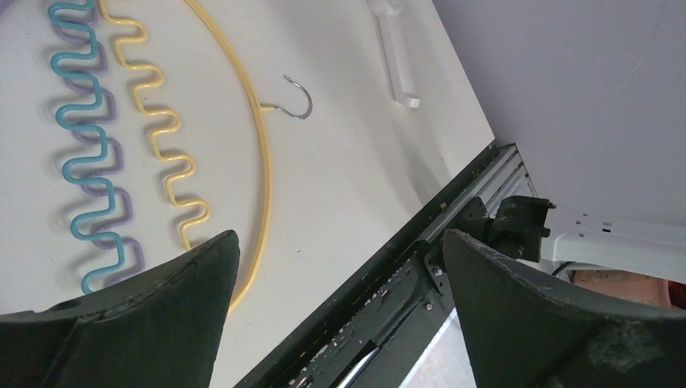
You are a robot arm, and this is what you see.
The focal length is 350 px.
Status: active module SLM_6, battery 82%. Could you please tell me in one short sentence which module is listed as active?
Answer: The active module is SLM_6.
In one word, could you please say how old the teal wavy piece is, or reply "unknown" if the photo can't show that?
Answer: Unknown
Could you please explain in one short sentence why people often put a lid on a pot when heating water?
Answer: A lid keeps heat in, so the water boils sooner.
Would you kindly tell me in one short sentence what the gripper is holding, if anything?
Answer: The gripper isn't holding anything.
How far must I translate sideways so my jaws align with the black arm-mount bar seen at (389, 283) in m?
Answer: right by 0.064 m
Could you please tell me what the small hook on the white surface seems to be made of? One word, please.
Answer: Metal
